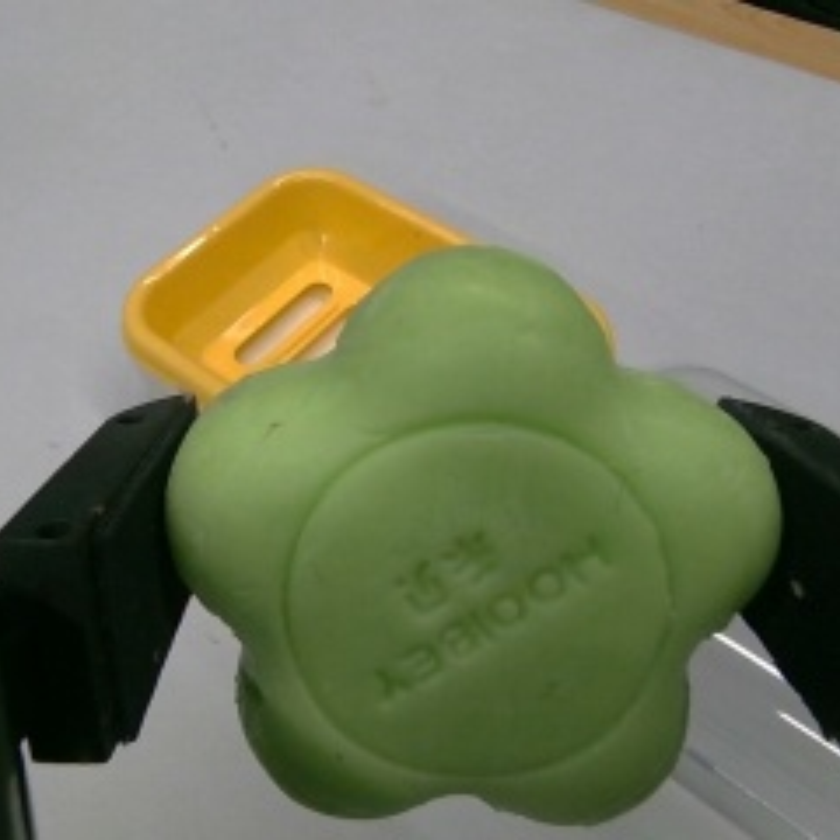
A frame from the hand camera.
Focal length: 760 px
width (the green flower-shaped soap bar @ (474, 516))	5.5cm
